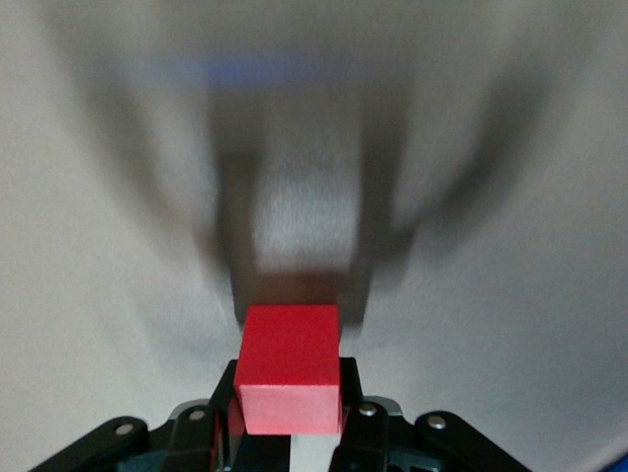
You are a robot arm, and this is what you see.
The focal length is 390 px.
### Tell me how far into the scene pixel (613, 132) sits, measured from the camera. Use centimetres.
12

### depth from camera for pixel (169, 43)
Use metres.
0.10

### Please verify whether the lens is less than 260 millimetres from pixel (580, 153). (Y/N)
Y

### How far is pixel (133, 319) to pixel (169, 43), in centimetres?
11

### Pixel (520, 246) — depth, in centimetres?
14

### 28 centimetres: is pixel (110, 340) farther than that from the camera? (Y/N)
N

